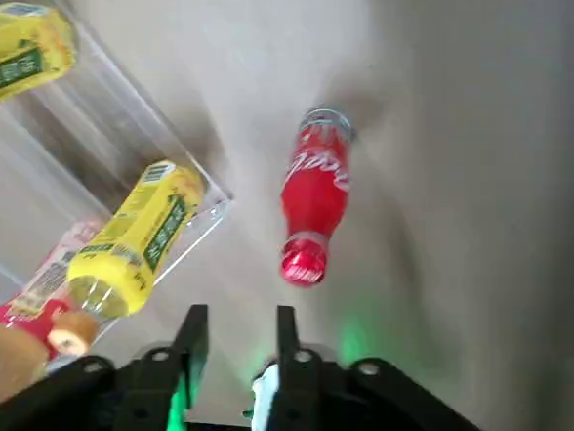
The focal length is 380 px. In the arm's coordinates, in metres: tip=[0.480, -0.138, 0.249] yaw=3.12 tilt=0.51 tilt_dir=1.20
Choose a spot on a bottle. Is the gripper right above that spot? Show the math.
Bottle: at (314, 195)
Spot straight below the gripper: (308, 105)
Error right in the image ≈ 0.019 m
Error up in the image ≈ -0.005 m
Image right, in the arm's axes = (cos(yaw), sin(yaw)) = (cos(3.12), sin(3.12)) = (-1.000, 0.022)
Image up, in the arm's axes = (-sin(yaw), cos(yaw)) = (-0.022, -1.000)
Move = error right * image right + error up * image up = 0.019 * (-1.000, 0.022) + (-0.005) * (-0.022, -1.000) = (-0.019, 0.005) m
New position = tip + move = (0.480, -0.138) + (-0.019, 0.005) = (0.461, -0.133) m
Distance to move = sqrt((-0.019)^2 + 0.005^2) = 0.01965 m
Lined up (within 0.02 m)? 0.01965 < 0.02, so yes
